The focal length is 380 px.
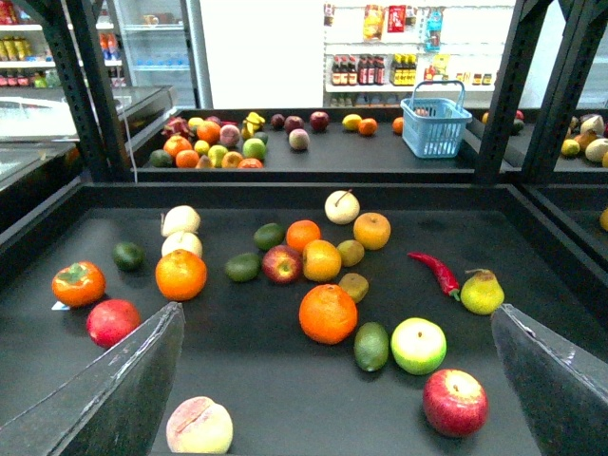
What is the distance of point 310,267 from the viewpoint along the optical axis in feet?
2.502

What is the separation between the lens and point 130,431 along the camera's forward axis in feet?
0.252

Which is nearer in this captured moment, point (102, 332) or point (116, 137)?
point (102, 332)

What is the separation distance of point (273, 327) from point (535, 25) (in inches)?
35.79

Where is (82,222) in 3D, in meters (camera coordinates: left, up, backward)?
(0.602, 0.027, -1.020)

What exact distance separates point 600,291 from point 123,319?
2.783 ft

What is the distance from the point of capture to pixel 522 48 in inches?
35.67

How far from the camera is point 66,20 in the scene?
2.879 ft

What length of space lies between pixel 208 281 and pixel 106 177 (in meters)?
0.534

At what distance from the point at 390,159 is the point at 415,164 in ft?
0.323

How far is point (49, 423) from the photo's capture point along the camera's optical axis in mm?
61

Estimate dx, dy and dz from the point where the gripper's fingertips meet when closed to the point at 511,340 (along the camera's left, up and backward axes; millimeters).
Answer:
(-43, -4, 8)

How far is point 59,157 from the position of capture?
1.075m

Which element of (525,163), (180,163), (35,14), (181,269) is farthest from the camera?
(180,163)

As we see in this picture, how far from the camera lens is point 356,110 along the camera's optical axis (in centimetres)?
185.0

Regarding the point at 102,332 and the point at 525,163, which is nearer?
the point at 102,332

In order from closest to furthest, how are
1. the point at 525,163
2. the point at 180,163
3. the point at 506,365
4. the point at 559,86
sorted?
the point at 506,365
the point at 559,86
the point at 525,163
the point at 180,163

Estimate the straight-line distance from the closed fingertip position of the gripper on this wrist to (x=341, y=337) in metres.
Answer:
0.548

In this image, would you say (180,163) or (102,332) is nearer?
(102,332)

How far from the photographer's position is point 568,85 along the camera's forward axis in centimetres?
94.1

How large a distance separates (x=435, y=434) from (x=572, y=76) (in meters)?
0.924

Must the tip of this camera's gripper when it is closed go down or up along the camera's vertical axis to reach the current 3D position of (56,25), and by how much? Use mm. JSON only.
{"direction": "up", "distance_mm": 499}

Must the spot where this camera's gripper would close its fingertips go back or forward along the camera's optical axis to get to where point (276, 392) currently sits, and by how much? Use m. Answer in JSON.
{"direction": "forward", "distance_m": 0.468}

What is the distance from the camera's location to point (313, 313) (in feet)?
2.045

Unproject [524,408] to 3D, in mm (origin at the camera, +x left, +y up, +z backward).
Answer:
(-51, -41, -87)

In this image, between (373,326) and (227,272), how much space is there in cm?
32.3

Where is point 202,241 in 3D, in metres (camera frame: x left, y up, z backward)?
(0.247, -0.022, -0.925)
